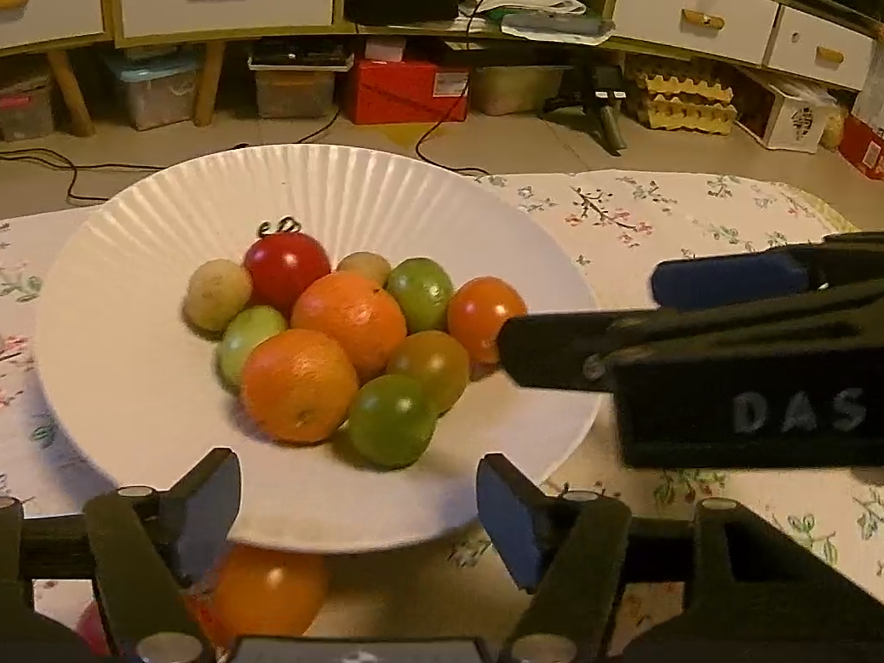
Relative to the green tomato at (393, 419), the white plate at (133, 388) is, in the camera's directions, 85 mm to the left, 6 mm up and 16 mm forward.
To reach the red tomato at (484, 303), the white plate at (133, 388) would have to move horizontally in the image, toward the right.
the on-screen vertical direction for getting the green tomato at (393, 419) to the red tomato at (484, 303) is up
